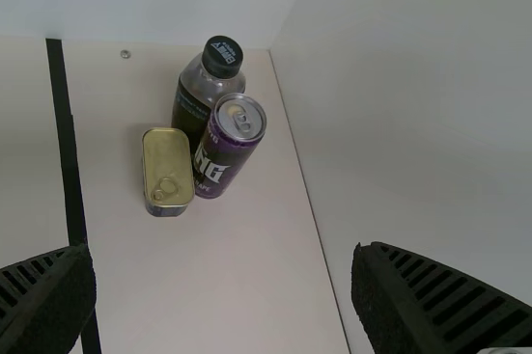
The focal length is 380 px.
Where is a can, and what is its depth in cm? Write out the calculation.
Pixel: (238, 120)
Endpoints: (204, 133), (245, 161)
Span in the image = √((245 - 204)² + (161 - 133)²) = 50 px
Actual span ≈ 5.2 cm
Depth = focal length · actual span / span in the image = 380 · 5.2 / 50 = 39.5 cm
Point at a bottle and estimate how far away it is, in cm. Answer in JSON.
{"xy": [212, 75], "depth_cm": 38.4}
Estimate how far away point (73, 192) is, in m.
0.447
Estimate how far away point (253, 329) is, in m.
0.469
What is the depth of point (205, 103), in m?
0.404
